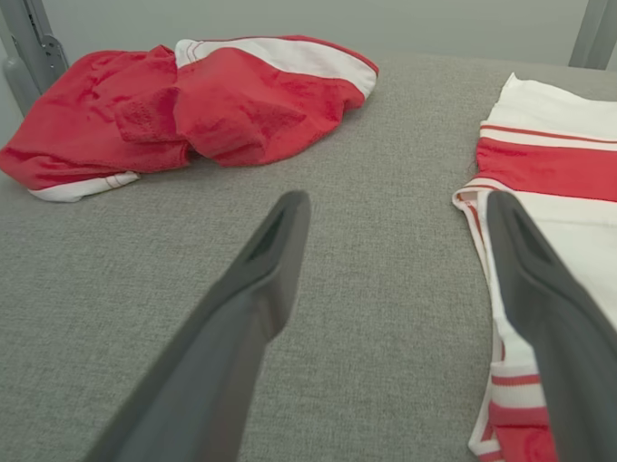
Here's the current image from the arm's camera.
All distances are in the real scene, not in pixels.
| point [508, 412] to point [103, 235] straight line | 23.4 cm. |
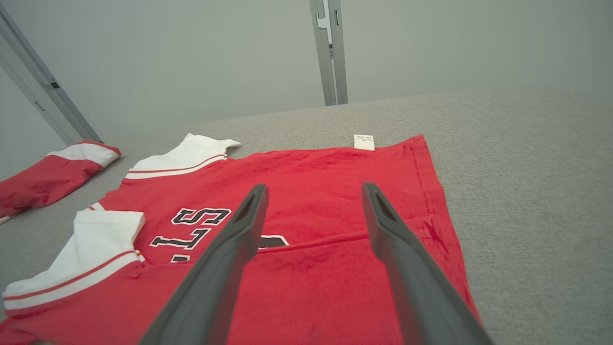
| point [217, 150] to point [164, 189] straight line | 9.1 cm. |
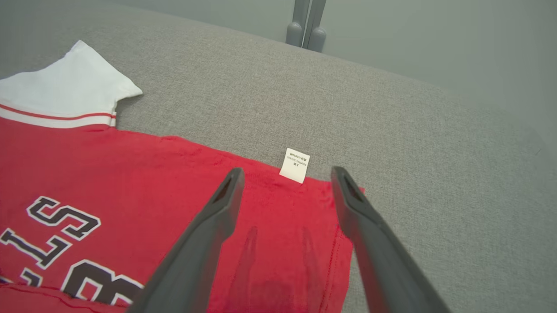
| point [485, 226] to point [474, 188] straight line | 4.3 cm. |
